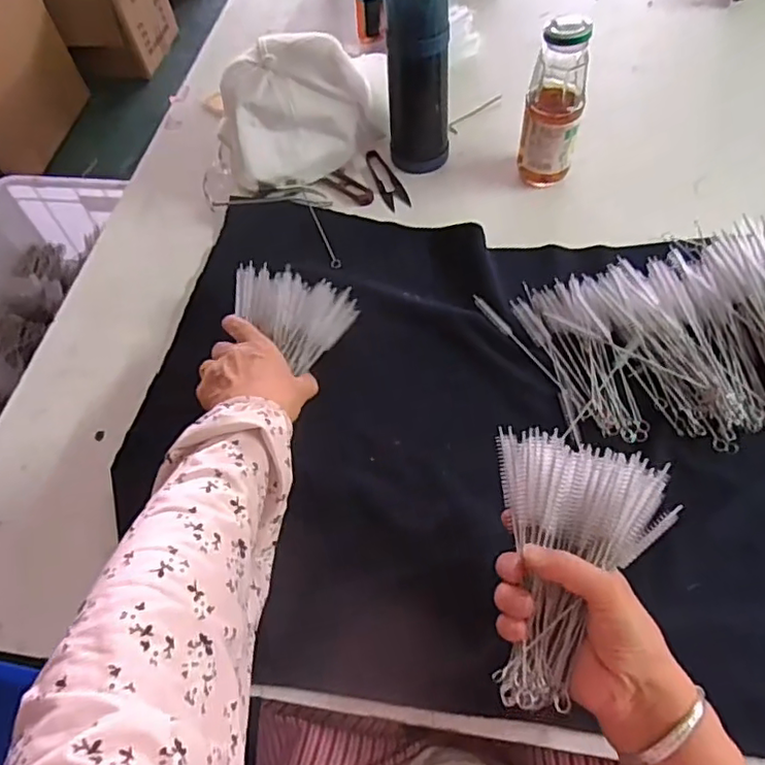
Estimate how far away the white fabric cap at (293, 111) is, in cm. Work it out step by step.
Edges: (223, 109), (387, 109)
True span ≈ 18.6 cm
Span in pixels = 387 − 223 = 164 px
Focal length ≈ 610 px
Distance = focal length × true span ÷ span in pixels = 610 × 18.6 ÷ 164 = 69.2 cm
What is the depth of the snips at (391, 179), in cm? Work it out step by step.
Edges: (365, 154), (395, 210)
True span ≈ 7.5 cm
Span in pixels = √((395 − 365)² + (210 − 154)²) = 64 px
Distance = focal length × true span ÷ span in pixels = 610 × 7.5 ÷ 64 = 71.5 cm
